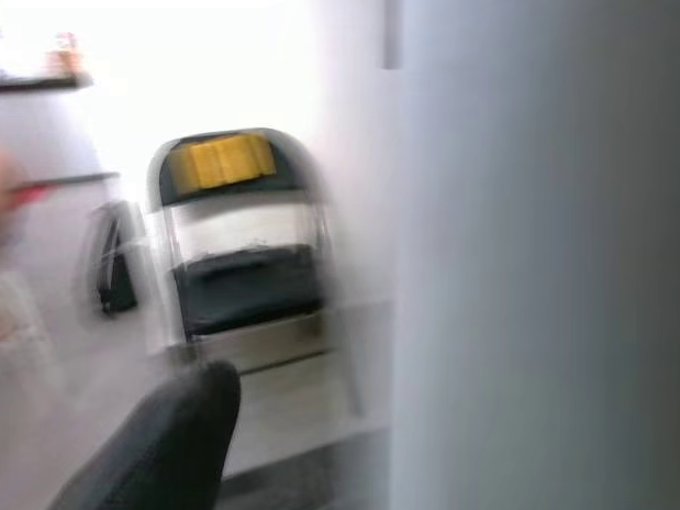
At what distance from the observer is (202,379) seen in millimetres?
85

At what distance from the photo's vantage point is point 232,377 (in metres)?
0.093

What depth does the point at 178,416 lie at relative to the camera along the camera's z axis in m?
0.075

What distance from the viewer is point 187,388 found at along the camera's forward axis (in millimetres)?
81

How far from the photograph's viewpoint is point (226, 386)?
0.089m

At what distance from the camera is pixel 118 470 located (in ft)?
0.218
